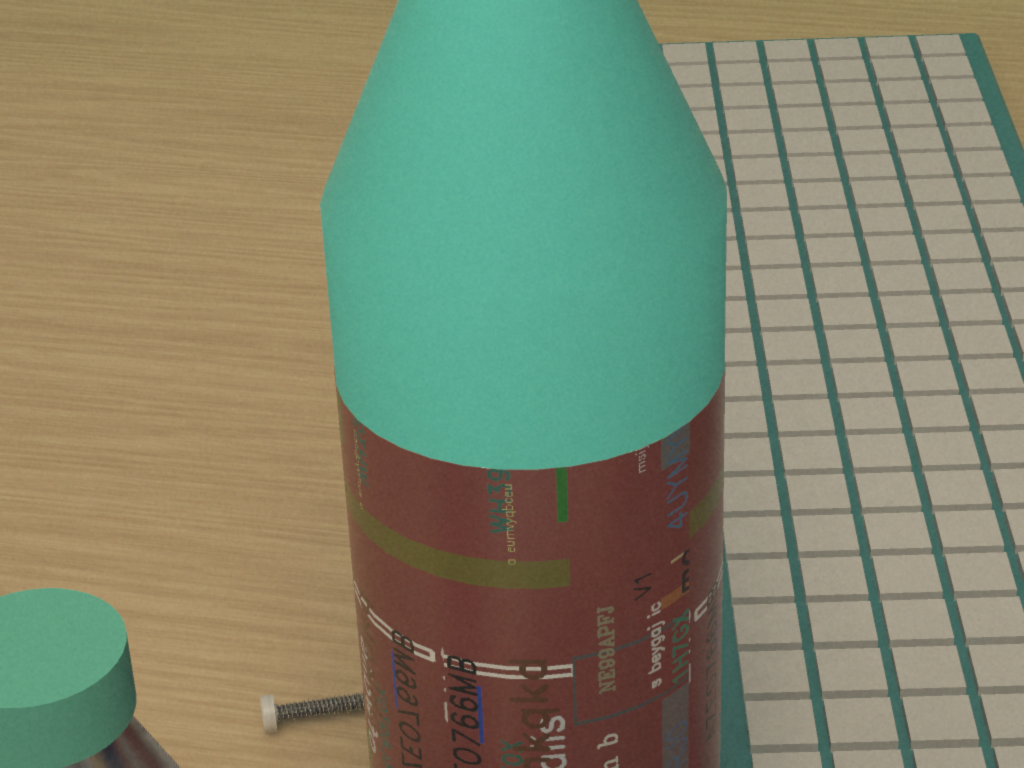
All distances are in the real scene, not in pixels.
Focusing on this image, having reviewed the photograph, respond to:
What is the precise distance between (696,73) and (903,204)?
12.1 centimetres

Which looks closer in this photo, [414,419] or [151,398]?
[414,419]

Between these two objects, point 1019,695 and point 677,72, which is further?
point 677,72

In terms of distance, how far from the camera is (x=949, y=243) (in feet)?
2.525

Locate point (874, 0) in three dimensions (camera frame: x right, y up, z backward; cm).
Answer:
(14.7, 15.6, -98.0)

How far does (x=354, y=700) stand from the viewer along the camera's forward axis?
61.0 cm

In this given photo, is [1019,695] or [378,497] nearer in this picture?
[378,497]

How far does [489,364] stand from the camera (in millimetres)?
425

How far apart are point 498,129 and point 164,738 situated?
0.831 feet

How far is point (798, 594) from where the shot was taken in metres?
0.624

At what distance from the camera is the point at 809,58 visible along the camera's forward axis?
2.921ft

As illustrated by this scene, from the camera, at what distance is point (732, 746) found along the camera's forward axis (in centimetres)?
57.5

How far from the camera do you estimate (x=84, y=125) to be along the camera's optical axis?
0.909m

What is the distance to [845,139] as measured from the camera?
2.734 ft

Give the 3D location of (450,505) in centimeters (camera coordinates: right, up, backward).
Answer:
(-1.1, -2.2, -44.5)

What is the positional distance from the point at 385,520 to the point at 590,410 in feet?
0.167

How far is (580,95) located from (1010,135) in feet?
1.494
